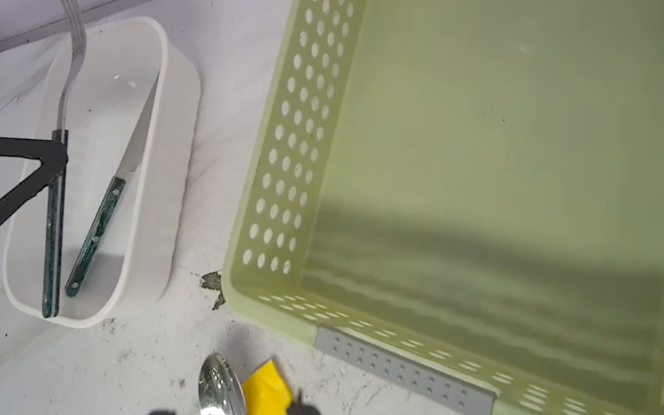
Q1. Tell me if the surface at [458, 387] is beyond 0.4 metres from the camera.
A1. no

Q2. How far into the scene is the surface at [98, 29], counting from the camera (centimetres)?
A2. 40.3 centimetres

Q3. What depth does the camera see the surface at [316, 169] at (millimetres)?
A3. 347 millimetres

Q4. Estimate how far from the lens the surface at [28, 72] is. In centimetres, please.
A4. 55.0 centimetres

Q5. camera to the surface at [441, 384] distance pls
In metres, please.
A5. 0.231 metres

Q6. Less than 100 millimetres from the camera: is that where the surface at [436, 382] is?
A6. no

